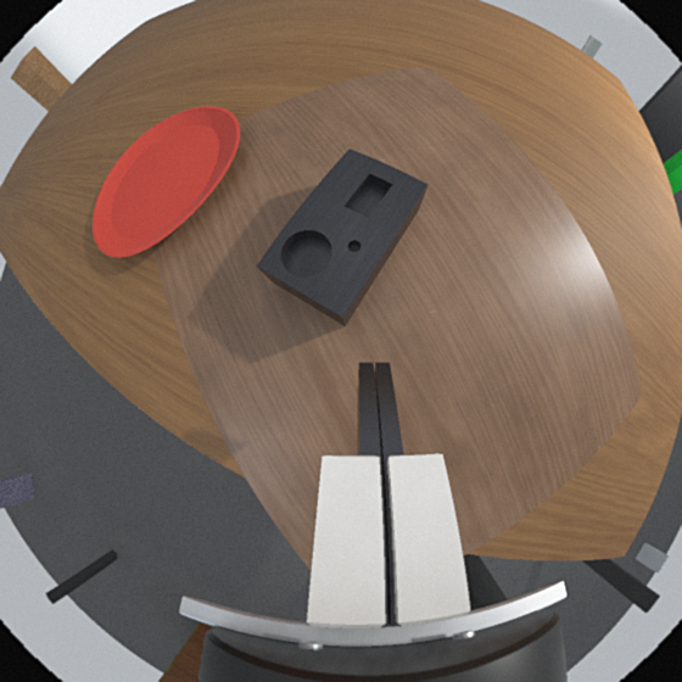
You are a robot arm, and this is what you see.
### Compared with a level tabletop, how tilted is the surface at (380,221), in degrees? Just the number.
0

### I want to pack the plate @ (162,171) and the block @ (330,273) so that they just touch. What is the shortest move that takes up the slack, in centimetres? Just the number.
8.8

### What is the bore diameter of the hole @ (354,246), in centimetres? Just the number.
0.8

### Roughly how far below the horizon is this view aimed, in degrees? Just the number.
84

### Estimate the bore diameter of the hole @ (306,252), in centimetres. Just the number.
3.0

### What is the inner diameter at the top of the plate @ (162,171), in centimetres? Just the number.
18.5

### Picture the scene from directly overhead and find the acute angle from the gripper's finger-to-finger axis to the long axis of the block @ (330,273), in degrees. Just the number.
59

